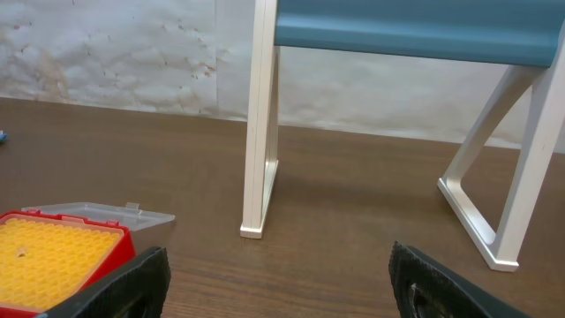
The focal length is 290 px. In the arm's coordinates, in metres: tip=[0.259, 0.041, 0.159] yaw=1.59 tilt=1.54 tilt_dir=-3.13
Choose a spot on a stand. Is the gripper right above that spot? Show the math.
Stand: at (398, 32)
Going straight down, the gripper lands: below the picture
Error right in the picture ~ 0.106 m
Error up in the picture ~ 0.230 m
Picture right, in the arm's axes = (cos(yaw), sin(yaw)) = (cos(1.59), sin(1.59)) = (-0.019, 1.000)
Picture up, in the arm's axes = (-sin(yaw), cos(yaw)) = (-1.000, -0.019)
Move = error right * picture right + error up * picture up = 0.106 * (-0.019, 1.000) + 0.230 * (-1.000, -0.019) = (-0.232, 0.102) m
Target = tip + move = (0.259, 0.041) + (-0.232, 0.102) = (0.027, 0.143) m
Length of the move = sqrt((-0.232)**2 + 0.102**2) = 0.253 m
Lined up (within 0.02 m)? 0.253 >= 0.02, so no
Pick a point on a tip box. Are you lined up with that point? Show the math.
Tip box: at (57, 256)
Going straight down, the gripper lands: below the picture
Error right in the picture ~ -0.177 m
Error up in the picture ~ 0.089 m
Picture right, in the arm's axes = (cos(yaw), sin(yaw)) = (cos(1.59), sin(1.59)) = (-0.019, 1.000)
Picture up, in the arm's axes = (-sin(yaw), cos(yaw)) = (-1.000, -0.019)
Move = error right * picture right + error up * picture up = -0.177 * (-0.019, 1.000) + 0.089 * (-1.000, -0.019) = (-0.086, -0.179) m
Target = tip + move = (0.259, 0.041) + (-0.086, -0.179) = (0.173, -0.138) m
Length of the move = sqrt((-0.086)**2 + (-0.179)**2) = 0.199 m
Lined up (within 0.02 m)? 0.199 >= 0.02, so no
